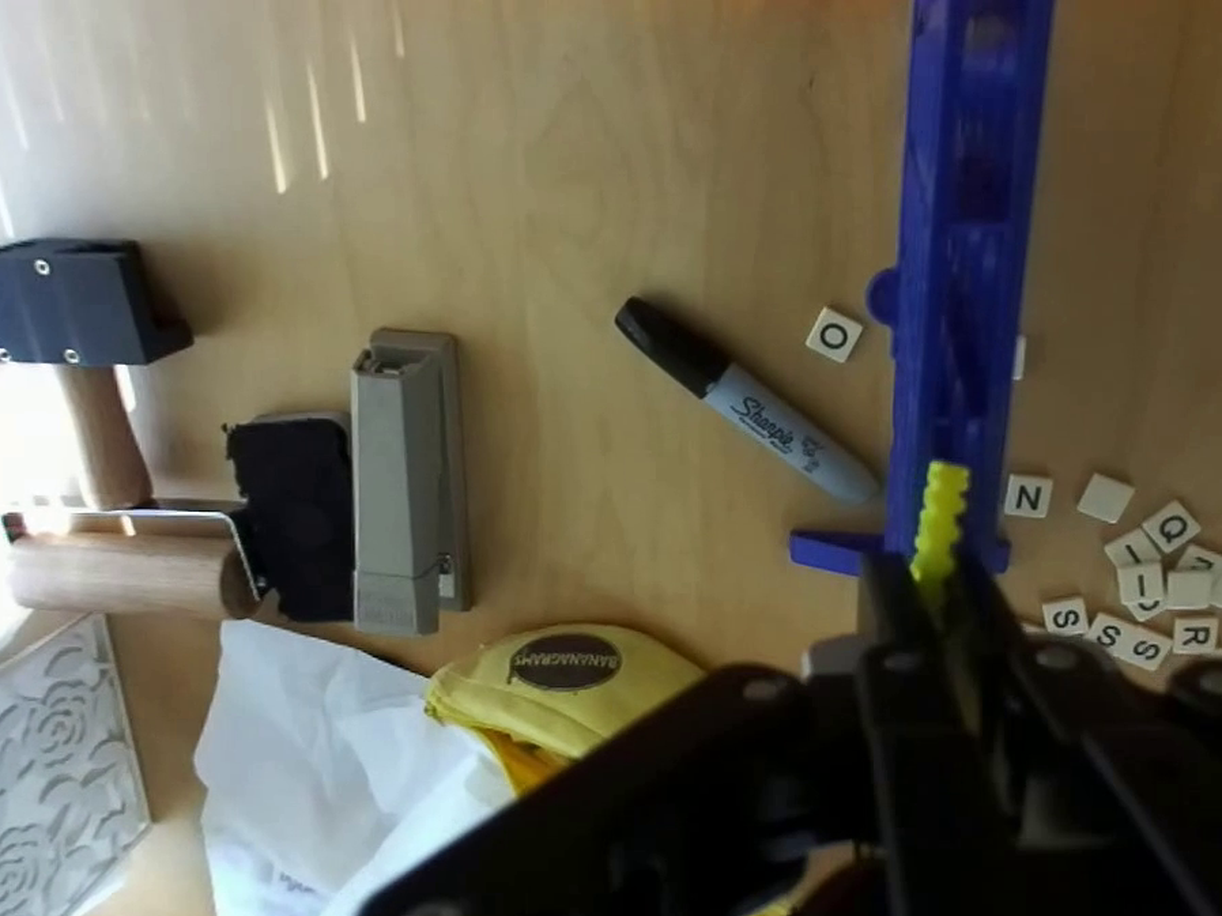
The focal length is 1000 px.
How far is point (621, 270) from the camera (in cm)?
42.2
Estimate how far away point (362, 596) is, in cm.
43.7
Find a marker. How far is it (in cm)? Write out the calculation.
Pixel: (667, 342)
Opposite edges: (623, 305), (867, 499)
Span in pixels = sqrt((867 - 623)^2 + (499 - 305)^2) = 312 px
Actual span ≈ 13.5 cm
Depth = focal length * actual span / span in pixels = 1000 * 13.5 / 312 = 43.3 cm
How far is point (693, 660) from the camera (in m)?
0.49
